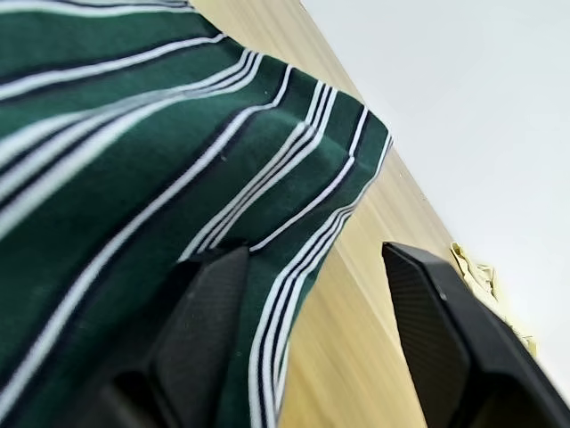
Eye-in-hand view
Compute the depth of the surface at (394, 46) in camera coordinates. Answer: 50.5 cm
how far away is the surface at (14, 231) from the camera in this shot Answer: 6.3 cm
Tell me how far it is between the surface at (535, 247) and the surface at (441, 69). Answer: 36.1 cm
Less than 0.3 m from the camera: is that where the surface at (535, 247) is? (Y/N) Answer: N
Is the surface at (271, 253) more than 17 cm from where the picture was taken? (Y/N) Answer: N
